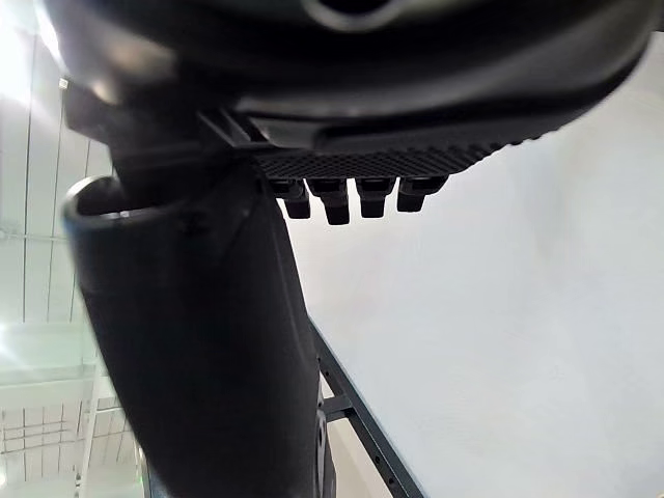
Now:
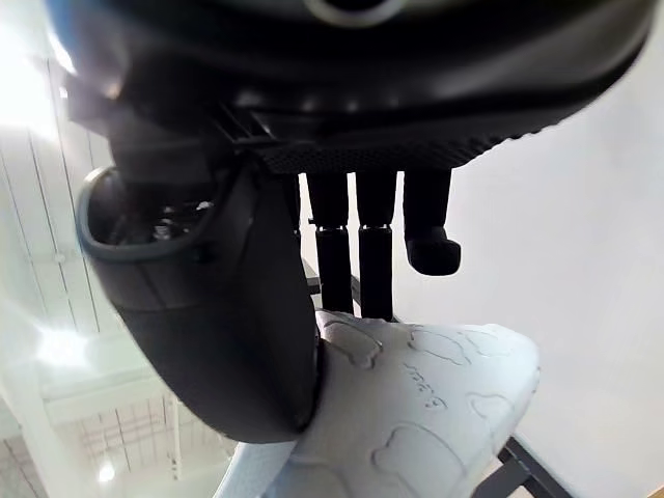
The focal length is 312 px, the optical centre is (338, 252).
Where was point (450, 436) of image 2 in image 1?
out of view
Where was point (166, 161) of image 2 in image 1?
on the gripper
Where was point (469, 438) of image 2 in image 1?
out of view
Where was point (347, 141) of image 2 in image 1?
on the gripper
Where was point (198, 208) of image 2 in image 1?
moved
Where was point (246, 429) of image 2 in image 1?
on the gripper
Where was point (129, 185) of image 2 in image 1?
on the gripper
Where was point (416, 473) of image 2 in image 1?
out of view
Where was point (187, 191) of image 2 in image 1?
on the gripper
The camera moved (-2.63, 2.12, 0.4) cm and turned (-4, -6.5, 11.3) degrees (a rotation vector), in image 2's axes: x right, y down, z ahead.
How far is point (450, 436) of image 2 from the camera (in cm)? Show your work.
Same point in image 1: out of view, so can't triangulate
Estimated depth ≈ 7.4 cm
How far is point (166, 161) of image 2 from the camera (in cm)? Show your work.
Same point in image 1: it moves with the camera, so can't triangulate
Estimated depth ≈ 4.9 cm
